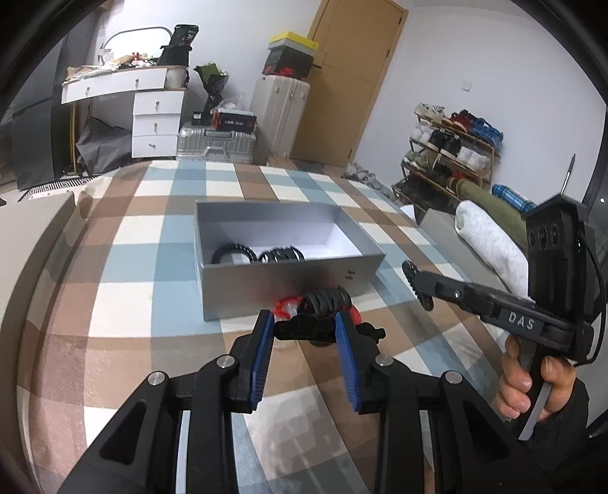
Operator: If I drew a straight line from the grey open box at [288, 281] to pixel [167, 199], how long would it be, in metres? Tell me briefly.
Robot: Around 0.26m, point to point.
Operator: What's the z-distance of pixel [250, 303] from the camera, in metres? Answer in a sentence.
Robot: It's roughly 0.20m from the lens.
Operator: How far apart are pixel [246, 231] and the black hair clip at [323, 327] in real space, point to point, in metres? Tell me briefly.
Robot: Just about 0.17m.
